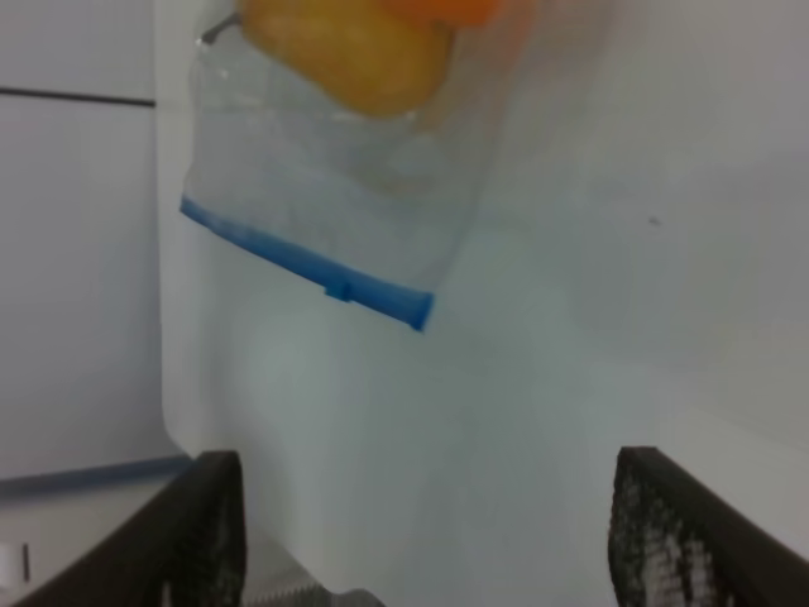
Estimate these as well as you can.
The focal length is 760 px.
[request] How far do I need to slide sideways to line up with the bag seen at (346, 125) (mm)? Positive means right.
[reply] -34
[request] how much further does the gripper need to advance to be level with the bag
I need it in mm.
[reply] 340
